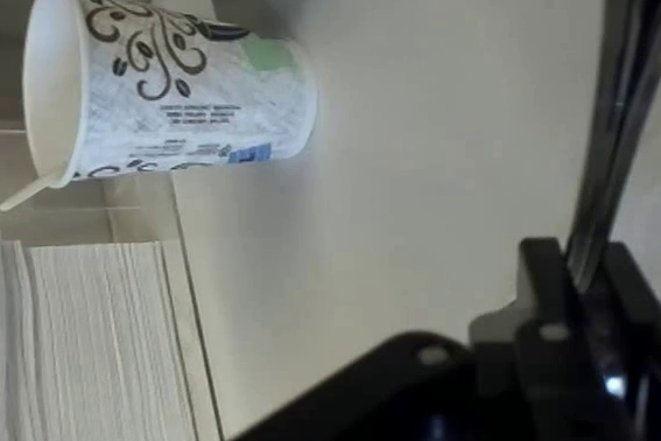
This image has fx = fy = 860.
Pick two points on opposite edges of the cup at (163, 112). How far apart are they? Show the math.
Physical span ~ 13.3 cm
Edges: (22, 91), (309, 134)
Apparent span = sqrt((309 - 22)**2 + (134 - 91)**2) = 290 px
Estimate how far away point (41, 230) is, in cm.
61.3
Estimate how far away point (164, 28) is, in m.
0.362
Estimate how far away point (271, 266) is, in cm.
45.3
